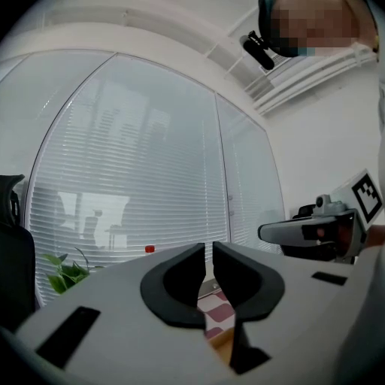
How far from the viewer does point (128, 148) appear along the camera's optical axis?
517 millimetres

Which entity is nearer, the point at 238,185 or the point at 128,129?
the point at 128,129

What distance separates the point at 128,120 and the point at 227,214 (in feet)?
2.71

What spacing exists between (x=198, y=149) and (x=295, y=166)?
153.0 centimetres

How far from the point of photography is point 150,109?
2.001ft

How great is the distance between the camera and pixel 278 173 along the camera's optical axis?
135.1 cm

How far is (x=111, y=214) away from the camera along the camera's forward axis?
0.44 m

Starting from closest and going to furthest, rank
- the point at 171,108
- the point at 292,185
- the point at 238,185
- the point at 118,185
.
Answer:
the point at 118,185, the point at 171,108, the point at 238,185, the point at 292,185

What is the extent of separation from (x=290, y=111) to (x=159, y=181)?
2376mm

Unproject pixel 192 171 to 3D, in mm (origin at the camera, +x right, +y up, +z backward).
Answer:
(1, 124, -675)

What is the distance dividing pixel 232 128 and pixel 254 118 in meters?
0.74

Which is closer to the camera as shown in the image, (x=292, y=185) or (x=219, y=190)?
(x=219, y=190)

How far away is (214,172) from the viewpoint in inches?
29.73

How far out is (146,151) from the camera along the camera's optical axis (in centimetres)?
56.1

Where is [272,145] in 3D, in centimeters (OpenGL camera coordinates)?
(126.7, 76.7, -146.6)

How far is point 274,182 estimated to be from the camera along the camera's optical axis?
122.2 cm

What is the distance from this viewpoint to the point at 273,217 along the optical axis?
1.04 meters
